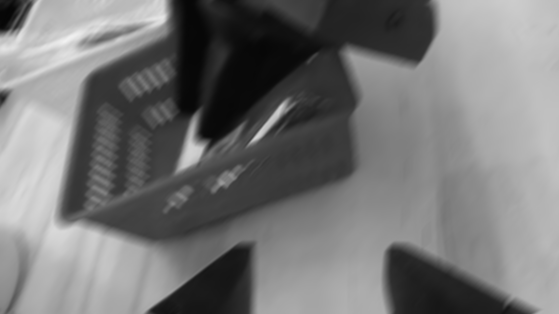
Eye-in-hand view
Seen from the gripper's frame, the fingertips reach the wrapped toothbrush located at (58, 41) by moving 175 millimetres to the left, 45 millimetres up and 253 millimetres forward.
